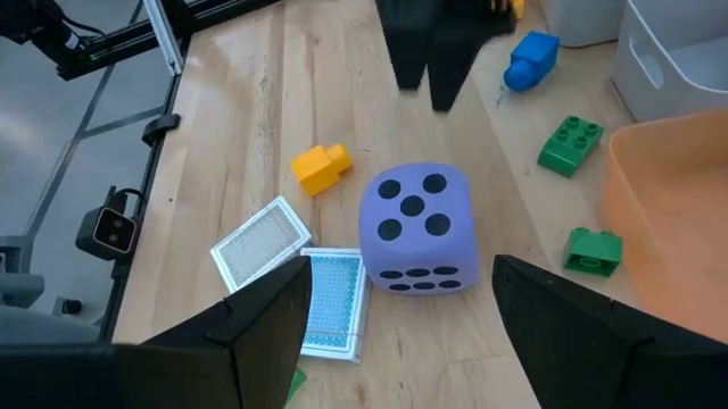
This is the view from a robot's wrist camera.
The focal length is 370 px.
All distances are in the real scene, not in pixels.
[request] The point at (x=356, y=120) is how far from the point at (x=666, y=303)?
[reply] Approximately 32.2 cm.
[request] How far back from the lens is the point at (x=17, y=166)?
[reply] Approximately 223.2 cm.
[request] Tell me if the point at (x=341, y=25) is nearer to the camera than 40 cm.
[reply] No.
